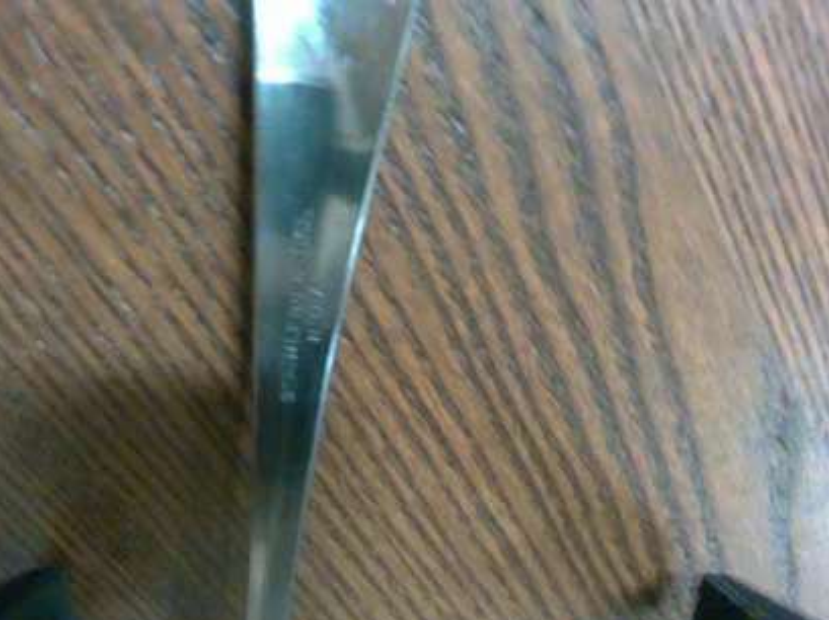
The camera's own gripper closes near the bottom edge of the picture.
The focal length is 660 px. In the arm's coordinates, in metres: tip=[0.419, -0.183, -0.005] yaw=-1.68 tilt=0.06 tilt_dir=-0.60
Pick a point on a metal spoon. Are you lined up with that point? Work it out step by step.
Metal spoon: pixel (331, 41)
Where the gripper would land: (371, 586)
Gap right in the picture ≈ -0.004 m
Gap up in the picture ≈ 0.074 m
Picture right, in the arm's axes = (cos(yaw), sin(yaw)) = (cos(-1.68), sin(-1.68)) = (-0.109, -0.994)
Picture up, in the arm's axes = (-sin(yaw), cos(yaw)) = (0.994, -0.109)
Move = gap right × picture right + gap up × picture up = -0.004 × (-0.109, -0.994) + 0.074 × (0.994, -0.109) = (0.074, -0.004) m
Goal = tip + move = (0.419, -0.183) + (0.074, -0.004) = (0.493, -0.187) m
Length of the move = √(0.074² + (-0.004)²) = 0.074 m
Lined up (within 0.02 m)? 0.074 ≥ 0.02, so no
